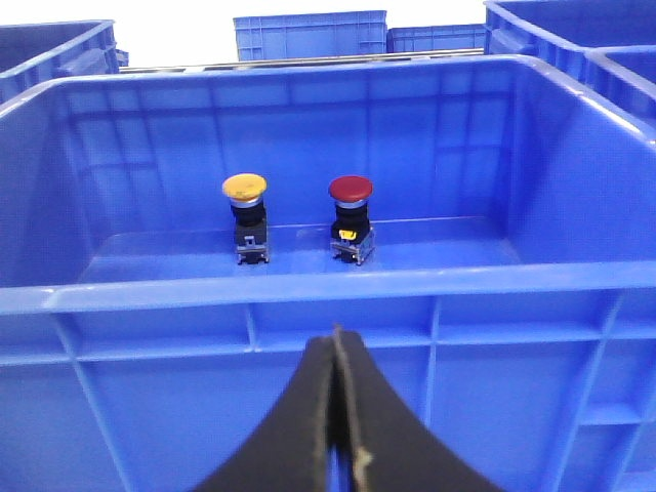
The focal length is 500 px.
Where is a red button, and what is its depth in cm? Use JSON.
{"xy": [346, 189], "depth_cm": 43.6}
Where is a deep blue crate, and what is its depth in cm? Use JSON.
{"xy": [335, 33], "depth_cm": 144.8}
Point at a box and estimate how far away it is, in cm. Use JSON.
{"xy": [602, 26], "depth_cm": 73.9}
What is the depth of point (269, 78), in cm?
44.3
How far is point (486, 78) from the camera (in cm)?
44.4
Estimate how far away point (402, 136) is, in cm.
47.3
